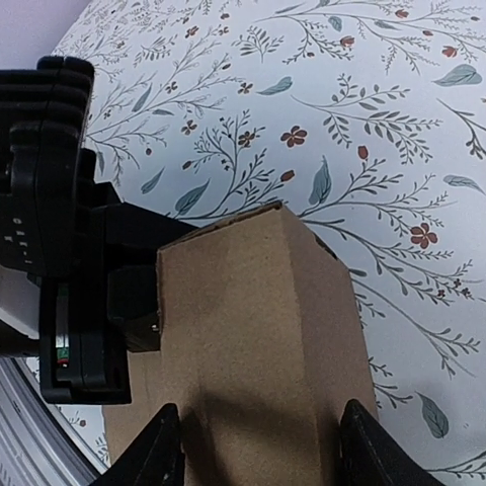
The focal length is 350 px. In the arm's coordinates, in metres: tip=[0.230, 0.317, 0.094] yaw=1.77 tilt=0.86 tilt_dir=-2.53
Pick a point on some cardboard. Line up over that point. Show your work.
Cardboard: at (261, 361)
Spot straight below the gripper: (259, 418)
Gap right in the image ≈ 0.005 m
Gap up in the image ≈ 0.017 m
Image right, in the arm's axes = (cos(yaw), sin(yaw)) = (cos(1.77), sin(1.77)) = (-0.198, 0.980)
Image up, in the arm's axes = (-sin(yaw), cos(yaw)) = (-0.980, -0.198)
Move = gap right × image right + gap up × image up = 0.005 × (-0.198, 0.980) + 0.017 × (-0.980, -0.198) = (-0.018, 0.002) m
Target = tip + move = (0.230, 0.317) + (-0.018, 0.002) = (0.212, 0.319) m
Distance to move = √((-0.018)² + 0.002²) = 0.018 m
Lined up before the move (within 0.02 m)? 0.018 < 0.02, so yes
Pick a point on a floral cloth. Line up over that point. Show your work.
Floral cloth: at (410, 126)
Spot straight below the gripper: (259, 418)
Gap right in the image ≈ 0.066 m
Gap up in the image ≈ 0.145 m
Image right, in the arm's axes = (cos(yaw), sin(yaw)) = (cos(1.77), sin(1.77)) = (-0.198, 0.980)
Image up, in the arm's axes = (-sin(yaw), cos(yaw)) = (-0.980, -0.198)
Move = gap right × image right + gap up × image up = 0.066 × (-0.198, 0.980) + 0.145 × (-0.980, -0.198) = (-0.155, 0.036) m
Target = tip + move = (0.230, 0.317) + (-0.155, 0.036) = (0.075, 0.353) m
Distance to move = √((-0.155)² + 0.036²) = 0.159 m
Lined up before the move (within 0.02 m)? 0.159 ≥ 0.02, so no
